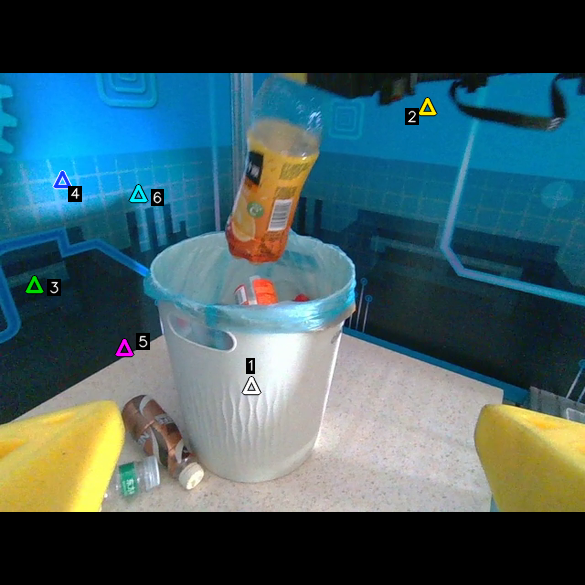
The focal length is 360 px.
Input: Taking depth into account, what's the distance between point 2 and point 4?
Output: Close to 637 mm.
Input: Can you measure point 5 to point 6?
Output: About 321 mm apart.
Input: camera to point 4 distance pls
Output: 560 mm or so.
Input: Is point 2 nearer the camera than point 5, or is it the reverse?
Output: Point 2, by the look of it.
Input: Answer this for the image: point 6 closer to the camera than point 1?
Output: no
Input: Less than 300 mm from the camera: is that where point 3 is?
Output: no
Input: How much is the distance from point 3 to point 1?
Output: Looks like 417 mm.
